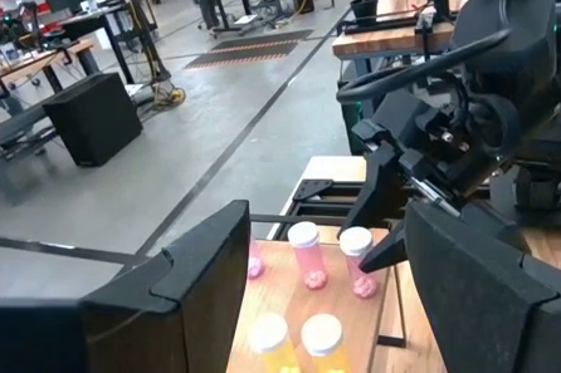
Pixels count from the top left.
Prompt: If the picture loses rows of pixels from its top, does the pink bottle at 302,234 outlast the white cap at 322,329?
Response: No

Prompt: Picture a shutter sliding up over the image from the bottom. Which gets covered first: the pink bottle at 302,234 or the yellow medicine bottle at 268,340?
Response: The yellow medicine bottle

